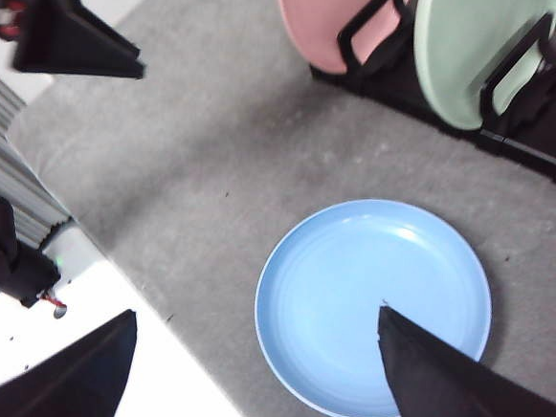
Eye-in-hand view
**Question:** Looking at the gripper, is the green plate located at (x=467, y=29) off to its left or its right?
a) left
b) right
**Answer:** b)

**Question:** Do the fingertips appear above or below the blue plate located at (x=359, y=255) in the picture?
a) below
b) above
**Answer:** a)

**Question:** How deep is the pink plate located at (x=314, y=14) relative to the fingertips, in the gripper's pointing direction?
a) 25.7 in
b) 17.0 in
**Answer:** b)

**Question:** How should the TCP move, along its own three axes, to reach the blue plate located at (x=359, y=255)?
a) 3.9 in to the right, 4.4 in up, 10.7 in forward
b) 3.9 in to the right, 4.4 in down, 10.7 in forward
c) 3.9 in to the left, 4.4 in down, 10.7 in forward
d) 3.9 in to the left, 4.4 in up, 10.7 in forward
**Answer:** b)

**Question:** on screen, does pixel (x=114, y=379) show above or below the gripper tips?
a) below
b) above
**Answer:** a)

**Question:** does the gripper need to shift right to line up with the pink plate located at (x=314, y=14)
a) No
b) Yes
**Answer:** b)

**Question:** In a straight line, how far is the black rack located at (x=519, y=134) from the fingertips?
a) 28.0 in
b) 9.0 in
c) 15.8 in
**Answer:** c)

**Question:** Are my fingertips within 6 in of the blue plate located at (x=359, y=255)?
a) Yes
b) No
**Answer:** b)

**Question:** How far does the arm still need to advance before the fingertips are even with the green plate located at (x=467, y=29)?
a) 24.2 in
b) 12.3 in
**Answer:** b)

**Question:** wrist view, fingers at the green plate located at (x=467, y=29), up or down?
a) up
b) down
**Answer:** a)

